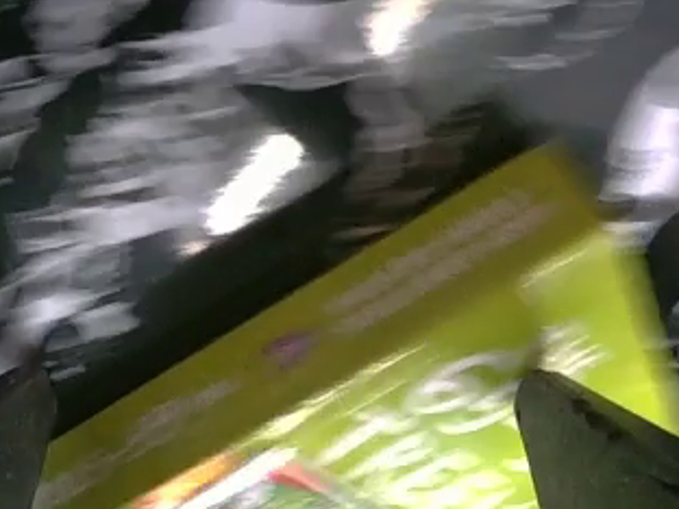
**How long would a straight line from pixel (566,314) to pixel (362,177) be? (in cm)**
4 cm

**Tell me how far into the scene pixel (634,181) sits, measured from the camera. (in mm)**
165 mm

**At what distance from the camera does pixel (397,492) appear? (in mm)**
156 mm

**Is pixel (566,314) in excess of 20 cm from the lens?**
No

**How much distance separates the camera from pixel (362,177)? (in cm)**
14 cm

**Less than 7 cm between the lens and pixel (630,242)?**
No

